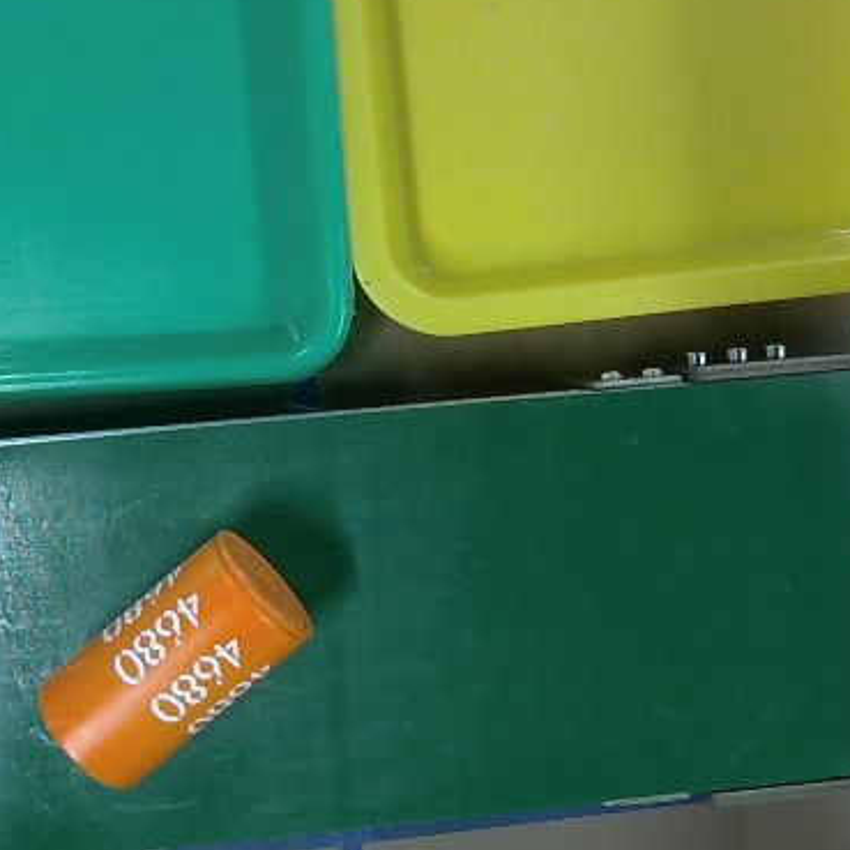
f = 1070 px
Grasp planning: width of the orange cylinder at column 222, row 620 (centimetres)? 4.6 cm, roughly.
